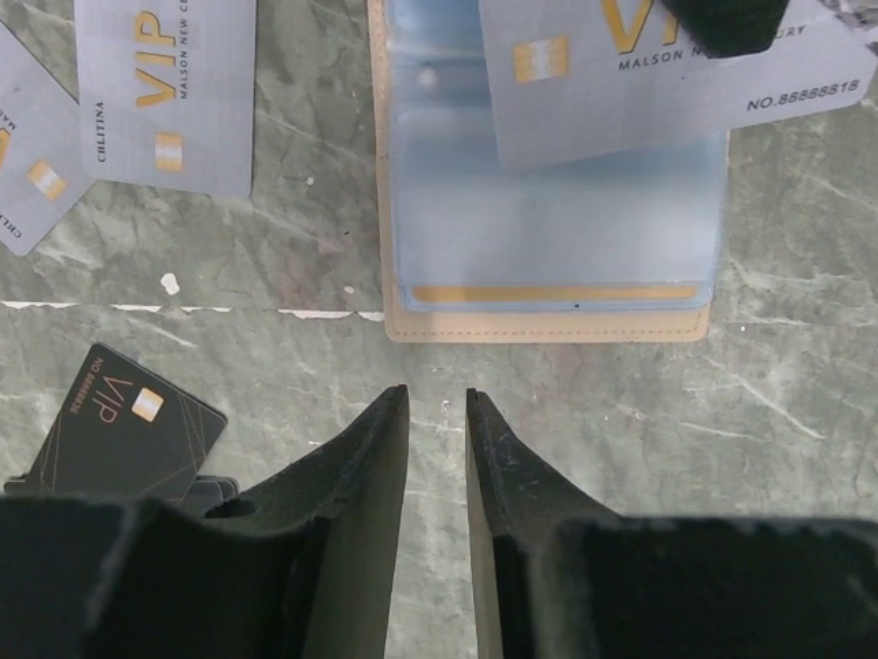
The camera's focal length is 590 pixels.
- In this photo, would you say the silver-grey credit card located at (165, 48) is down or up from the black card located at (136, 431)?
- Up
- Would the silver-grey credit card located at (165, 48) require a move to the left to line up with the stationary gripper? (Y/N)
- N
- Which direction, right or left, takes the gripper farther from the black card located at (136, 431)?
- Right
